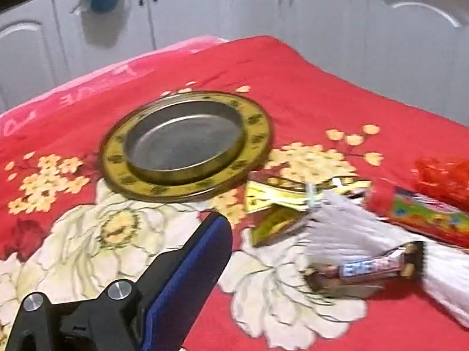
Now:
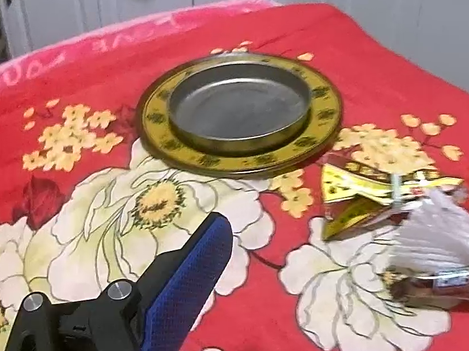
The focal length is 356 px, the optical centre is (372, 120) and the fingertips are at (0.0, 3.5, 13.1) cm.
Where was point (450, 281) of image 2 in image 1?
[355, 270]
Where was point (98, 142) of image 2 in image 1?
[69, 185]
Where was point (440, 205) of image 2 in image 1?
[337, 205]
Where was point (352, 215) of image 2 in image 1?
[275, 223]
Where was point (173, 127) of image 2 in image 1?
[129, 165]
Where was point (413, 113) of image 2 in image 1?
[338, 127]
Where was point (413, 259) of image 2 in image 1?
[327, 255]
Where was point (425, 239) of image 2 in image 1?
[334, 236]
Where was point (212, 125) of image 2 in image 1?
[162, 159]
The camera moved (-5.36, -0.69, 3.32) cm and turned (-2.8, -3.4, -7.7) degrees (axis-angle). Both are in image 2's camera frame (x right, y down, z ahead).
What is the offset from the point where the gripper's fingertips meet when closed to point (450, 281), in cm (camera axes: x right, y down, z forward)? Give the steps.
In image 1: (355, 270)
Lens distortion: too large to triangulate
Depth ≈ 18.1 cm
Right of the camera ≈ 4.4 cm
Down from the camera ≈ 9.0 cm
From the fingertips = (right, down, depth) − fingertips = (4.4, 9.0, 18.1) − (0.0, 3.5, 13.1) = (4.4, 5.5, 5.0) cm
Between the fingers? no
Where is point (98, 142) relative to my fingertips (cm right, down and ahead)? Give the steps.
In image 1: (69, 185)
Lens distortion: too large to triangulate
Depth ≈ 23.4 cm
Right of the camera ≈ -23.0 cm
Down from the camera ≈ 1.8 cm
From the fingertips = (right, down, depth) − fingertips = (-23.0, 1.8, 23.4) − (0.0, 3.5, 13.1) = (-23.0, -1.7, 10.3) cm
Between the fingers? no
